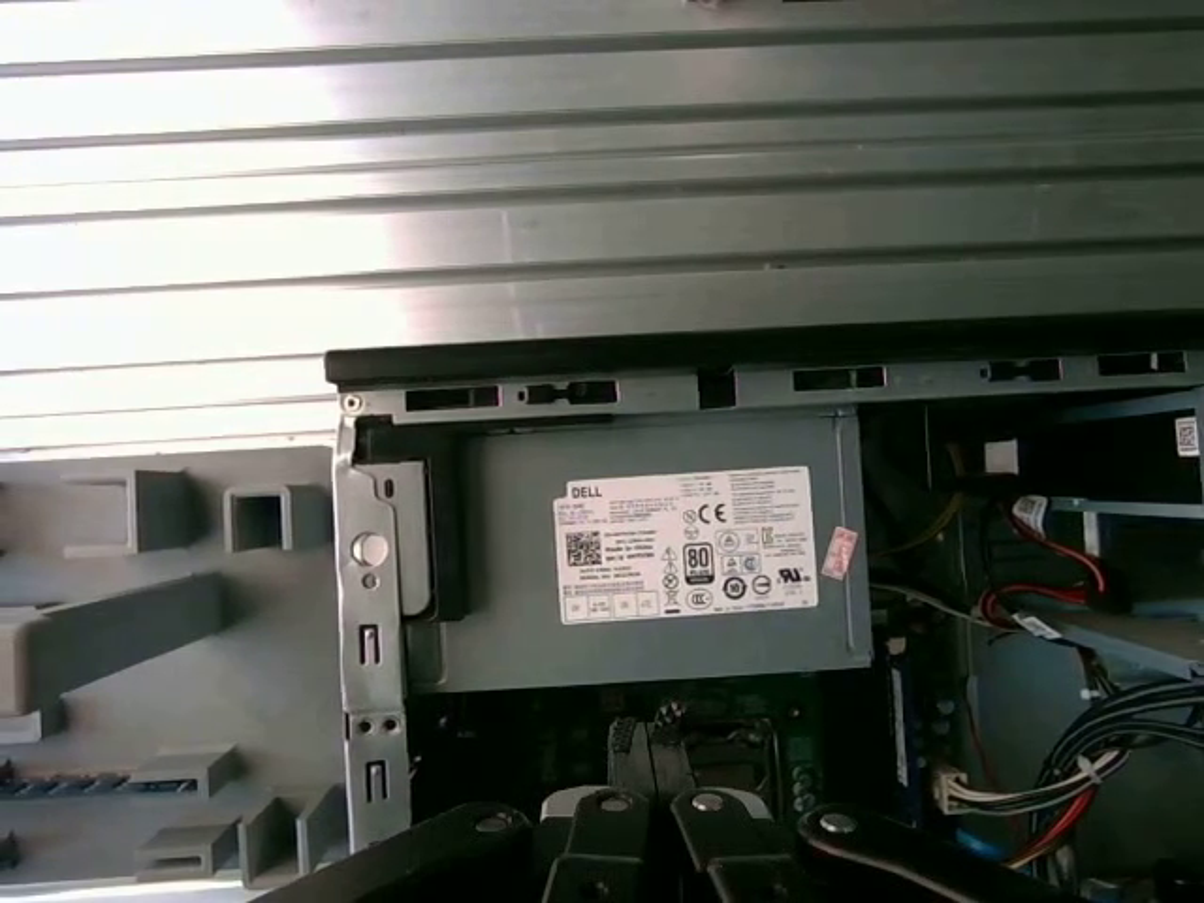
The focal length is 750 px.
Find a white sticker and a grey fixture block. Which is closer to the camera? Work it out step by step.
White sticker: pixel (680, 544), depth ≈ 22.3 cm
Grey fixture block: pixel (157, 497), depth ≈ 34.8 cm
Depths: 22.3 < 34.8
Closer: white sticker
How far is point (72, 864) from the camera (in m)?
0.36
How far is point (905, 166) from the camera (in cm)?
39.0
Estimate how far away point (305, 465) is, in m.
0.38
